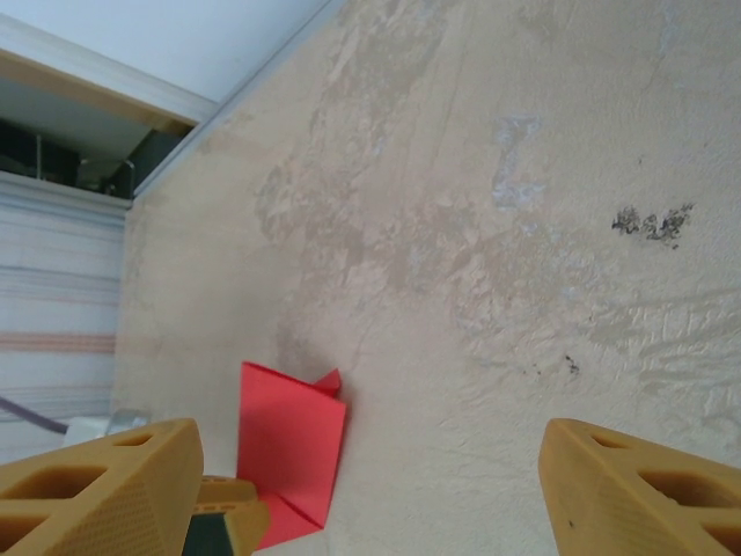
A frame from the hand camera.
> Left or right: which way must the jaws travel to line up with the dark stain at (651, 224)?
right
> How far does the dark stain at (651, 224) lie from the point of view of this shot (cm)? Just the number.
20.3
